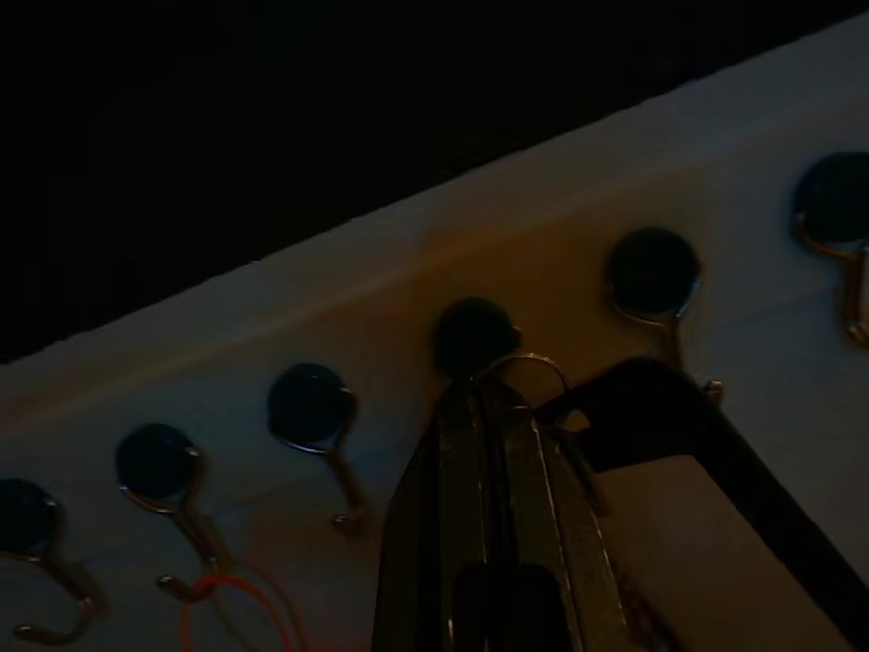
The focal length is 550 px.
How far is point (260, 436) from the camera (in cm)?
13.2
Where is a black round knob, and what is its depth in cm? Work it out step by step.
Pixel: (155, 462)
Edge pixels: (116, 461), (194, 461)
Size in pixels = 194 − 116 = 78 px
Physical size ≈ 2.0 cm
Distance from the camera = focal length × physical size ÷ size in pixels = 550 × 2.0 ÷ 78 = 14.1 cm
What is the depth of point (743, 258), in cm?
12.1
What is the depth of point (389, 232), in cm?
12.5
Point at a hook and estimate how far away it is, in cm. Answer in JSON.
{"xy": [29, 508], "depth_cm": 13.6}
